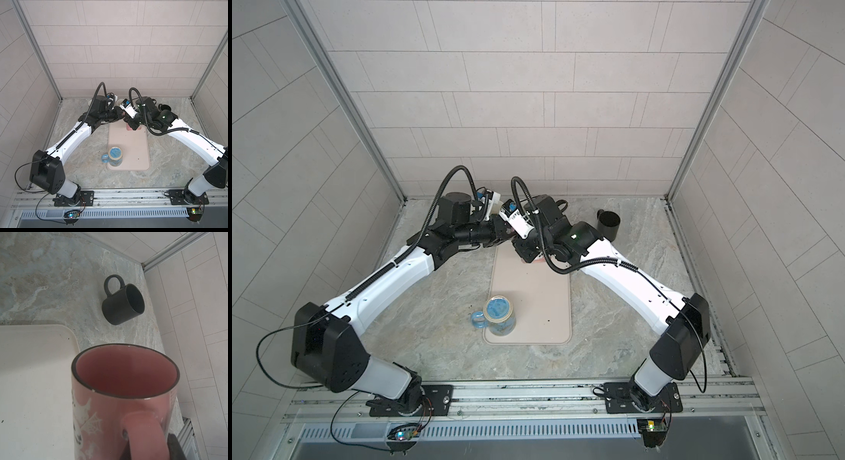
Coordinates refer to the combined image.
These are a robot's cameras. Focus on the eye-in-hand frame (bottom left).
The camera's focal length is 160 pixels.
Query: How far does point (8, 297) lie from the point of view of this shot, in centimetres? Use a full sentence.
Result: The range from the camera to point (8, 297) is 33.5 centimetres.
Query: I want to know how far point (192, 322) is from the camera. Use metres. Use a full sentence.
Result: In camera coordinates, point (192, 322) has a depth of 0.651 metres.
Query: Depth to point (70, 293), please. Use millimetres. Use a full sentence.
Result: Point (70, 293) is at a depth of 423 millimetres.
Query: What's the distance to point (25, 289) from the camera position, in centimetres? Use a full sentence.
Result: The depth of point (25, 289) is 35.7 centimetres.
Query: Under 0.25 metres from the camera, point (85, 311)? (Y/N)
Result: N.
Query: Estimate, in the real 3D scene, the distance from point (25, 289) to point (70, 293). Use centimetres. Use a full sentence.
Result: The Euclidean distance from point (25, 289) to point (70, 293) measures 9.4 centimetres.
